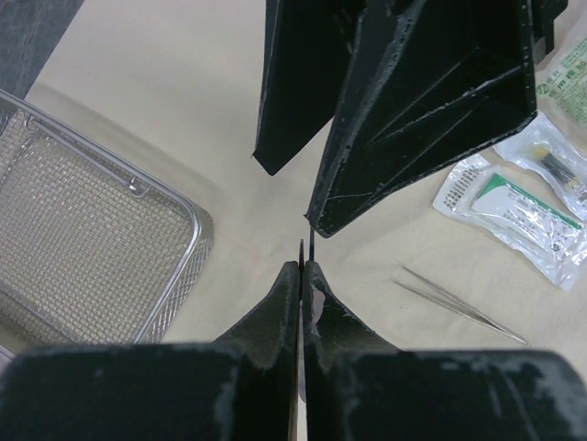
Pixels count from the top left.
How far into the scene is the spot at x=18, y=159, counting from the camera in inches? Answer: 15.6 inches
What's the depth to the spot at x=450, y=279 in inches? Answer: 12.6 inches
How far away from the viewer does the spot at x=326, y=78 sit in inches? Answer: 6.3 inches
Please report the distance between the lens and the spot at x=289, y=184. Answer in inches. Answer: 13.8 inches
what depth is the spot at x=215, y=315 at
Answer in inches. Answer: 13.7 inches
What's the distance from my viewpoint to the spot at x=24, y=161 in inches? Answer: 15.6 inches
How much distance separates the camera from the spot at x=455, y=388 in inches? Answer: 1.2 inches
